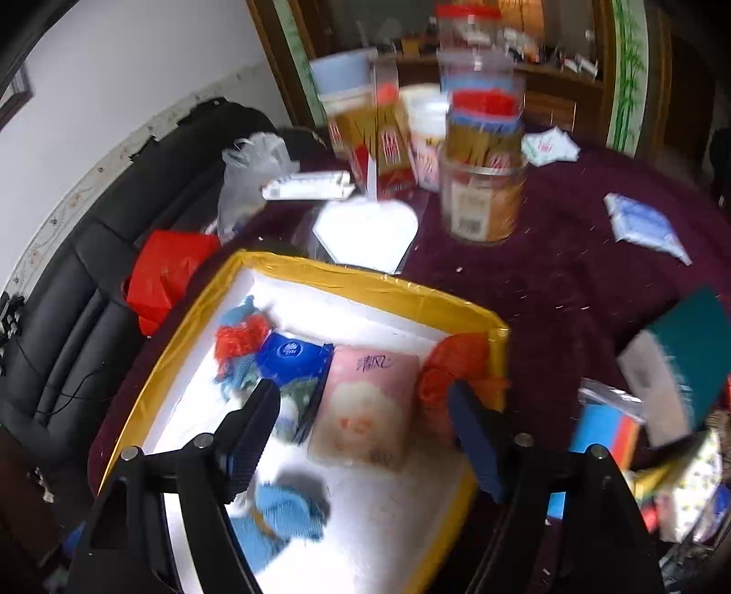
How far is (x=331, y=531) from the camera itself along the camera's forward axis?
135 mm

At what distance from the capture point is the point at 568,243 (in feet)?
0.710

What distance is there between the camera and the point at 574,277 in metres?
0.196

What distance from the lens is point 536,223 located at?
0.783 feet

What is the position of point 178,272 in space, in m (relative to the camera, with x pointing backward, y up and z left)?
(-0.616, 0.093, 0.489)

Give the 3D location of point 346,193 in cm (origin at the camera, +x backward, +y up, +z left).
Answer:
(-30.9, 13.3, 2.2)

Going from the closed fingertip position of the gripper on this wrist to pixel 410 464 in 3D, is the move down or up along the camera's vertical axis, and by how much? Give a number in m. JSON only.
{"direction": "down", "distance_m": 0.059}

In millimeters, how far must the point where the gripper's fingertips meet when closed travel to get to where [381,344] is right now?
61

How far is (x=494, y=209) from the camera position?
7.96 inches

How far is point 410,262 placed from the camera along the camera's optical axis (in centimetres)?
24.9

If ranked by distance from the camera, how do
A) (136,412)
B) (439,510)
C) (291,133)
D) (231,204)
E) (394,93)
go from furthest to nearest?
1. (291,133)
2. (231,204)
3. (394,93)
4. (136,412)
5. (439,510)

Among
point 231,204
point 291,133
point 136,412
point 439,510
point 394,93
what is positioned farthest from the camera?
point 291,133

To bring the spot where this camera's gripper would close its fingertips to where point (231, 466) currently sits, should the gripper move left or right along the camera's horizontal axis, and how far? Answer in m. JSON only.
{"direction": "left", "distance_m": 0.039}

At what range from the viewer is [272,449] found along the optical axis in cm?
17.2

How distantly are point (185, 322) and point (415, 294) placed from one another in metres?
0.180

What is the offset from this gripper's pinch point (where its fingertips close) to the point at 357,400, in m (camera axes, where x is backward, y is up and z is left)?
(-0.031, -0.018, 0.005)

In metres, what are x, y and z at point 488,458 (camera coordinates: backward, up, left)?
(-0.069, -0.045, -0.037)

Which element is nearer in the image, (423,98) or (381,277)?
(381,277)

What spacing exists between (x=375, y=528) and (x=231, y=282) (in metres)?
0.220

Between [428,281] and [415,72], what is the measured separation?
1.045 metres

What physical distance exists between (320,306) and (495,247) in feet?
0.541

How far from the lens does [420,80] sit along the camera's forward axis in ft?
2.632

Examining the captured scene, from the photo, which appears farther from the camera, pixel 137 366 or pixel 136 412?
pixel 137 366

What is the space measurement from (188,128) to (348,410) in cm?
130.0

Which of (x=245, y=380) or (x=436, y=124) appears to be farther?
(x=436, y=124)

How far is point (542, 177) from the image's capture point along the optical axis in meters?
0.274
